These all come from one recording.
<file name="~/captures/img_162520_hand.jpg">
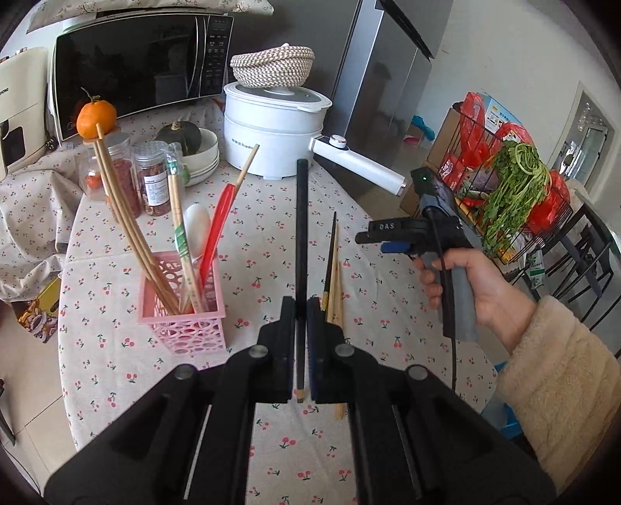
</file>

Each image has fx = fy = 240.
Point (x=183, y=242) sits 18.6 cm from the camera.
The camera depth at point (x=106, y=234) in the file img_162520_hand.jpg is 30.3 cm.
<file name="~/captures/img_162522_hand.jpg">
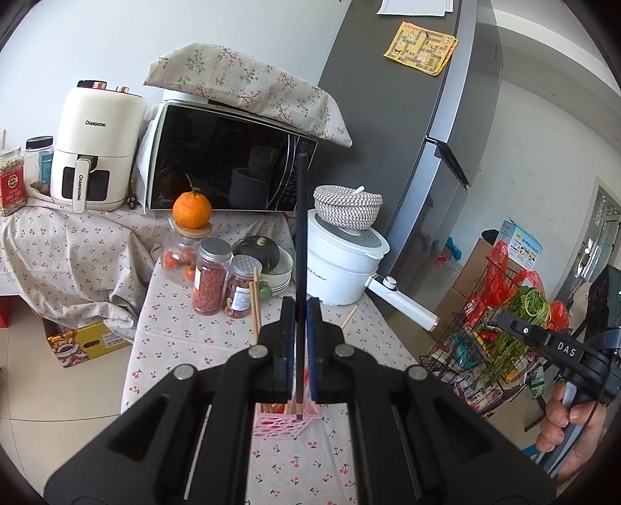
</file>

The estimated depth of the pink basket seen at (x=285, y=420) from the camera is 22.4 cm.
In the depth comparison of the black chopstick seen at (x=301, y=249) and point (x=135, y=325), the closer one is the black chopstick seen at (x=301, y=249).
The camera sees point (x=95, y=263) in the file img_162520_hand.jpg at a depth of 26.3 cm.
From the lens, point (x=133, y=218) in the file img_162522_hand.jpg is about 46.9 cm away.
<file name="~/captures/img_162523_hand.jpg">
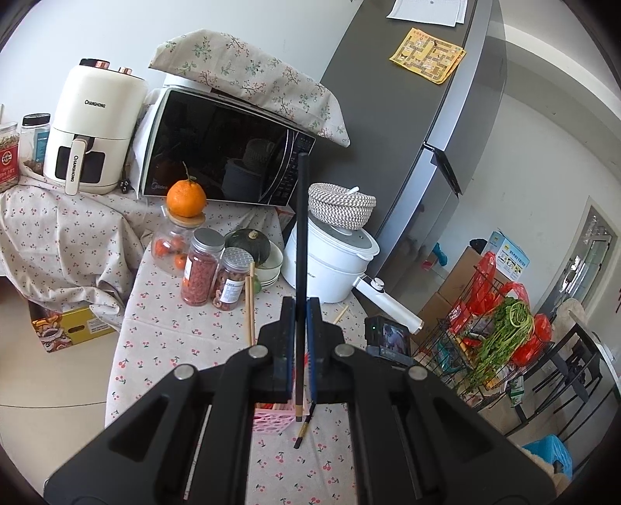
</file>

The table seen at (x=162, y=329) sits 33.9 cm from the camera.
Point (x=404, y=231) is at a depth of 68.9 cm.
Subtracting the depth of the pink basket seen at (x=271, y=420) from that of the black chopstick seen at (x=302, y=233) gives -12.1 cm.
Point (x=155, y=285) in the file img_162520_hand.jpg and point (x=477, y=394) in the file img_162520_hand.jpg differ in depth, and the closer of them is point (x=155, y=285) in the file img_162520_hand.jpg.
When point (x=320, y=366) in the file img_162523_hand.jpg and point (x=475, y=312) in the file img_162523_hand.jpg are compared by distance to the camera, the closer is point (x=320, y=366) in the file img_162523_hand.jpg.
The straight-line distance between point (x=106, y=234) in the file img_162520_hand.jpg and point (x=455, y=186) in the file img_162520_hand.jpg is 68.2 cm.
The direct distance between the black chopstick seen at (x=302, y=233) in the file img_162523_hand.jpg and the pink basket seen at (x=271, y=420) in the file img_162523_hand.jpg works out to 25.8 cm.
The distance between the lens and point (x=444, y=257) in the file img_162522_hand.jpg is 233.5 cm.
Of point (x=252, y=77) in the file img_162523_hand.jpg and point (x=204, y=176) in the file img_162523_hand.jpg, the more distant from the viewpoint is point (x=204, y=176) in the file img_162523_hand.jpg.
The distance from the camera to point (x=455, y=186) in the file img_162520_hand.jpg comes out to 42.8 cm.
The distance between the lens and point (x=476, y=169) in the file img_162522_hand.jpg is 103.9 cm.
